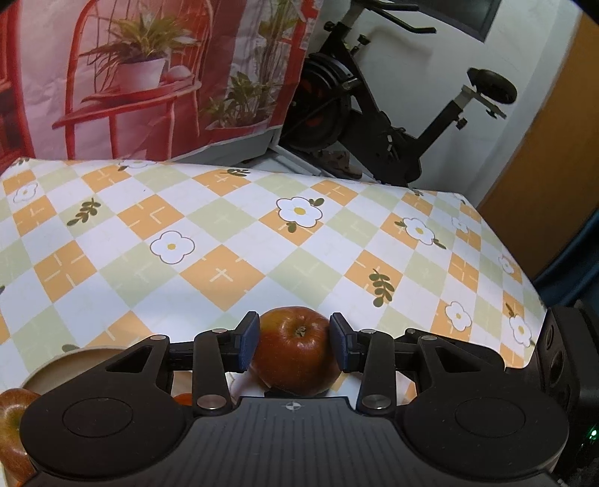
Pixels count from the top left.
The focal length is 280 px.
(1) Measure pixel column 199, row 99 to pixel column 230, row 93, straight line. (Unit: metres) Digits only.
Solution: 0.13
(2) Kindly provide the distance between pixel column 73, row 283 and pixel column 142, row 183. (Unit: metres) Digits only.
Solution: 0.15
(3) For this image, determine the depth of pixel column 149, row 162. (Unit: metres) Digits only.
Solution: 0.34
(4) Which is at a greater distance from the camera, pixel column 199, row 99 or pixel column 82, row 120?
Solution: pixel column 199, row 99
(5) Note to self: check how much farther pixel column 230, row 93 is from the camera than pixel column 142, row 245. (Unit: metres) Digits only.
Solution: 0.58
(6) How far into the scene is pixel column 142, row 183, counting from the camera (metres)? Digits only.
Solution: 0.30
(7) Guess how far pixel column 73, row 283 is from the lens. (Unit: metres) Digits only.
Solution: 0.19
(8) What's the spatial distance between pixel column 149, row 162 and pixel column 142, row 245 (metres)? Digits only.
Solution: 0.17
